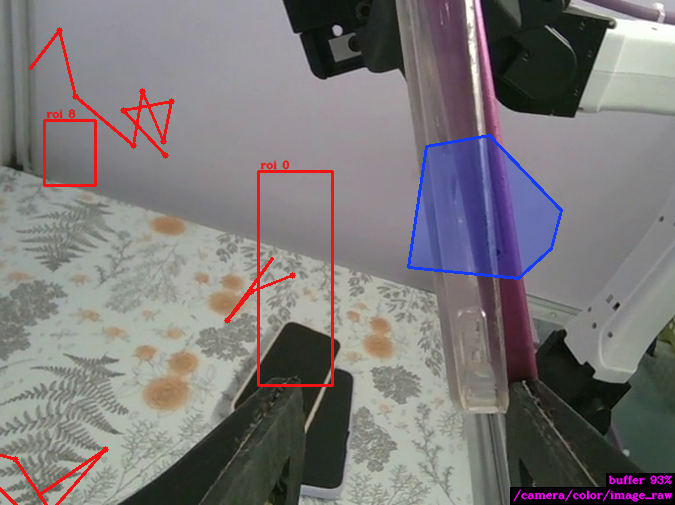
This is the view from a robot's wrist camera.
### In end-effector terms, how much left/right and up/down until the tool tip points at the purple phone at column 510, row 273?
1.7 centimeters to the right, then 2.9 centimeters up

